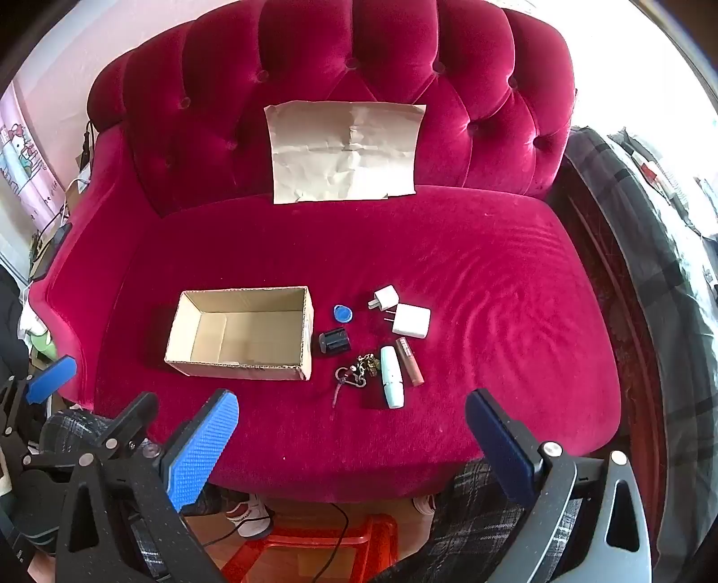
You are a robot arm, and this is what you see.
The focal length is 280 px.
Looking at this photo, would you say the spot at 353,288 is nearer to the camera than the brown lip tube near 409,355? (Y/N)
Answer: N.
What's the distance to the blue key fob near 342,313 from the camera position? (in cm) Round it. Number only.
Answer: 42
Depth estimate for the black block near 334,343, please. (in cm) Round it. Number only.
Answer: 37
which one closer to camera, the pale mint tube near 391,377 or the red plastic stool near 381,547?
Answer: pale mint tube
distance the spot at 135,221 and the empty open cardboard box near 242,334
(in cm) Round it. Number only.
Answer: 48
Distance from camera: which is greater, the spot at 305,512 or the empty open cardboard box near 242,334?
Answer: spot at 305,512
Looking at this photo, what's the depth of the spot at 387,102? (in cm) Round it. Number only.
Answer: 39
